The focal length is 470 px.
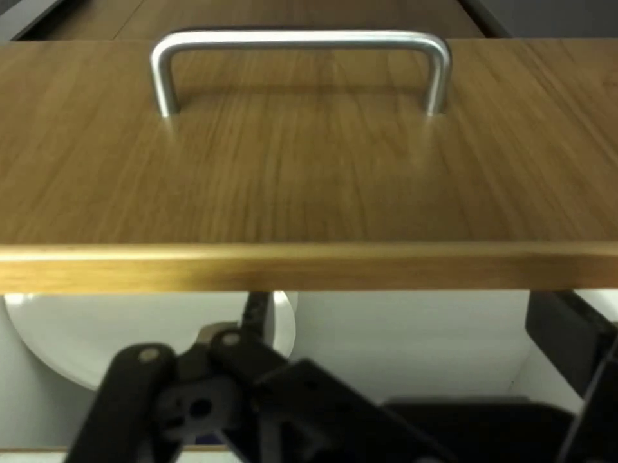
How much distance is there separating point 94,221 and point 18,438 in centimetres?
24.1

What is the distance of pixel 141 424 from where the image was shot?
0.288 ft

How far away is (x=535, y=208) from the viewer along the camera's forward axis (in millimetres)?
141

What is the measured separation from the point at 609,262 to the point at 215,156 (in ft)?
0.401

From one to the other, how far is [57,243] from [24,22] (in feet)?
1.754

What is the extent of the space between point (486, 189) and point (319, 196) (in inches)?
2.05

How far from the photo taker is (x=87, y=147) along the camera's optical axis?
160mm

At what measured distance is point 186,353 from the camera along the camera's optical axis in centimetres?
11.8

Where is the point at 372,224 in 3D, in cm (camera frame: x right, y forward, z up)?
(1.8, 13.5, 0.2)

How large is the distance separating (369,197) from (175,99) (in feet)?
0.276

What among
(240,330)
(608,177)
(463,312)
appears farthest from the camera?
(463,312)

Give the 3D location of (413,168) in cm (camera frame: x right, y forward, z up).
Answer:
(3.4, 15.4, 2.0)

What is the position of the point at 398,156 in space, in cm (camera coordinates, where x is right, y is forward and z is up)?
(3.0, 15.8, 2.5)

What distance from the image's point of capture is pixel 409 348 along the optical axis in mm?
366

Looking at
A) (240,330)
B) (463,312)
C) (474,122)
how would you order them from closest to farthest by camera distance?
(240,330) < (474,122) < (463,312)

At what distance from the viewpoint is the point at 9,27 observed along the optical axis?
511 millimetres

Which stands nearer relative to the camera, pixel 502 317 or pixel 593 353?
pixel 593 353

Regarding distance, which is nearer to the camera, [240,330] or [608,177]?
[240,330]

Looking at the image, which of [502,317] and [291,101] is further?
[502,317]

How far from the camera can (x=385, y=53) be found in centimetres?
21.4

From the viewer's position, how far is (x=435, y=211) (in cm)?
13.9

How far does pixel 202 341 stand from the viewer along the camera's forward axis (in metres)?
0.119

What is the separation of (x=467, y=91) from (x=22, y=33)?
531mm
